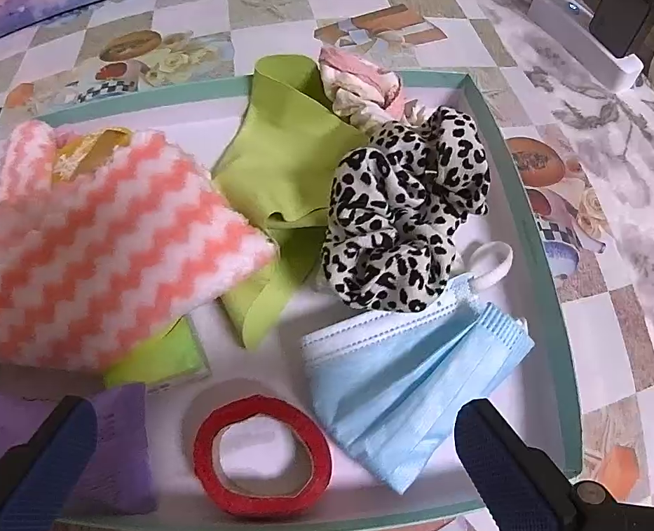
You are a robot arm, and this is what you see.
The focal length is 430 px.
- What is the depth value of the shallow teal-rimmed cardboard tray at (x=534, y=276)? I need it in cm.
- That's 19.8 cm.
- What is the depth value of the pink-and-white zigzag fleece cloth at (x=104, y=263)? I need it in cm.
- That's 15.6 cm.
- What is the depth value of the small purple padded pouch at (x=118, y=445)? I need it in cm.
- That's 15.1 cm.
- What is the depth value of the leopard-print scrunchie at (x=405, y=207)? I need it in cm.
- That's 17.7 cm.
